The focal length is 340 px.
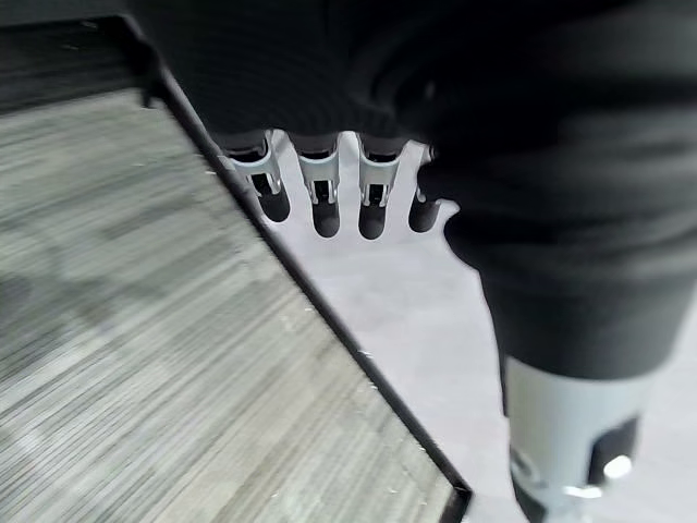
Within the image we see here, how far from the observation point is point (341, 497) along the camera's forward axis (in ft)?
2.17

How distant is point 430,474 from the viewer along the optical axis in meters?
0.80

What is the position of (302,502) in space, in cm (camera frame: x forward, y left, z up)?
(61.6, 9.9, -39.6)

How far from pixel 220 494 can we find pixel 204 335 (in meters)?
0.26

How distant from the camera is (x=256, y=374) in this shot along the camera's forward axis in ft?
2.09

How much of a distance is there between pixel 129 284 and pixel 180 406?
0.703 ft

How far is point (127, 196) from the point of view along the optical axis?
1.957 feet

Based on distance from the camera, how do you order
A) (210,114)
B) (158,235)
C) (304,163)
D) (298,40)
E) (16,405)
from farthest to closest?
(158,235)
(16,405)
(304,163)
(210,114)
(298,40)

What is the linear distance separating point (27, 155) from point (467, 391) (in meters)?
0.82

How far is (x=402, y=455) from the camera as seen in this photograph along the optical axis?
773mm

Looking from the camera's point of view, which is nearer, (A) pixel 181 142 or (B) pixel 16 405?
(B) pixel 16 405

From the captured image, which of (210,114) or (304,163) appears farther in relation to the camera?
(304,163)

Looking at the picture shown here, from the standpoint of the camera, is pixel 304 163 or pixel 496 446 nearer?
pixel 304 163

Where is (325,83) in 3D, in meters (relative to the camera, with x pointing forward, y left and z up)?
(0.063, 0.006, 0.036)

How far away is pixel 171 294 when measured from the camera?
590 mm

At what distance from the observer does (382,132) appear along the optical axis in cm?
7.0

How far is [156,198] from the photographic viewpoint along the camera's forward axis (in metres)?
0.62

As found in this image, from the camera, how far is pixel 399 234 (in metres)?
0.53

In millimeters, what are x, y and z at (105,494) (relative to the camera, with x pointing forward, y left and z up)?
(466, 345, -290)

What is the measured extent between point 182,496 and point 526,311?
0.63 metres

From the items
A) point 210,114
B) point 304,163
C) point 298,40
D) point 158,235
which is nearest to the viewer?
point 298,40

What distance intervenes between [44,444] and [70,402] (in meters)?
0.06

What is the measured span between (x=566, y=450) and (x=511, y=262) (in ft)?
0.16
